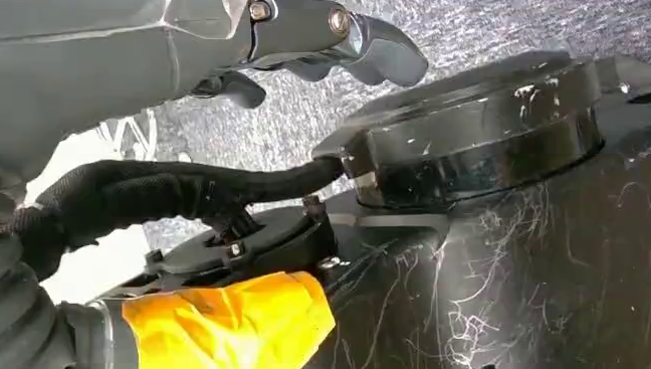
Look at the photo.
Q: Where along the depth axis is the spot at column 466, row 47, counting from the camera?
a. 1118 millimetres
b. 582 millimetres
A: b. 582 millimetres
Q: Depth of the spot at column 568, row 293 from the viewer?
a. 64 millimetres
b. 140 millimetres
A: b. 140 millimetres
Q: the depth at the spot at column 635, row 296?
a. 151 millimetres
b. 303 millimetres
A: a. 151 millimetres
Q: Give me the depth of the spot at column 378, row 176.
a. 38 millimetres
b. 335 millimetres
c. 79 millimetres
d. 162 millimetres
A: d. 162 millimetres
